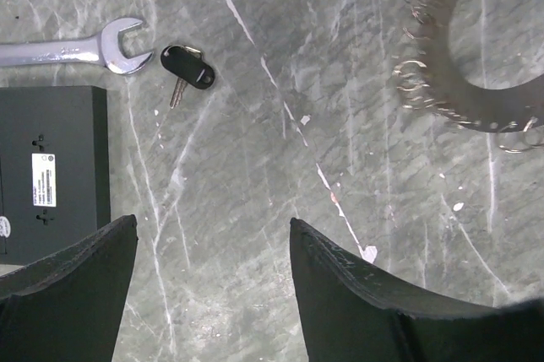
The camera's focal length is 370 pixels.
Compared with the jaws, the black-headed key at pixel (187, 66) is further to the left in the image.
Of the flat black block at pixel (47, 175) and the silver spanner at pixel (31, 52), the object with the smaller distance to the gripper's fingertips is the flat black block.
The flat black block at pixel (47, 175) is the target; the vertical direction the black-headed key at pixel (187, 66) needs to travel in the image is down.
